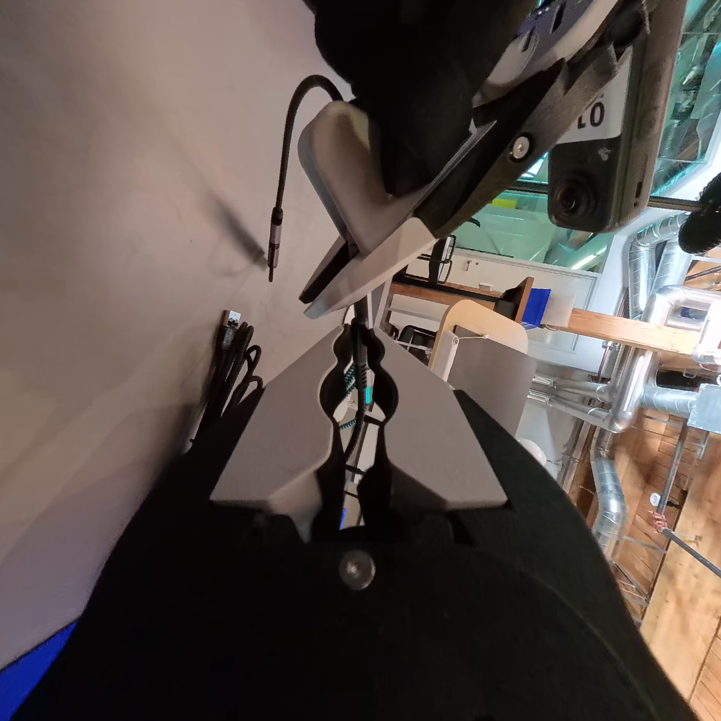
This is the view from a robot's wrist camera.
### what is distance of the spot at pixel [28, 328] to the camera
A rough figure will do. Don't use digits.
Twelve centimetres.

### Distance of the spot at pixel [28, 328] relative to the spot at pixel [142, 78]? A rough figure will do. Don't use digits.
Twelve centimetres.

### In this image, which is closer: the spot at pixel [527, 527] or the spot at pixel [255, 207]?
The spot at pixel [527, 527].

